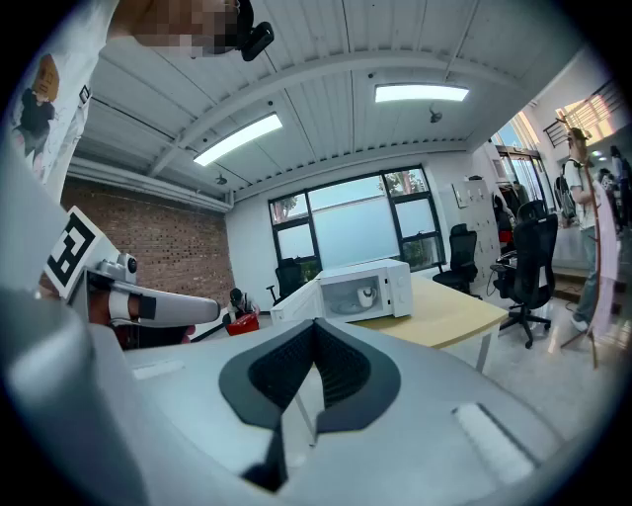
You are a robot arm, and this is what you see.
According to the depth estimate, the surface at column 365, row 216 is 2.87 m from the camera.
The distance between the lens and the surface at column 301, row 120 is 1.62 m.
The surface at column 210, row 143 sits 1.55 m from the camera.
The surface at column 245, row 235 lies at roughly 3.24 m from the camera.
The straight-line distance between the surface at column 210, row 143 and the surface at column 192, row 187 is 1.34 m.
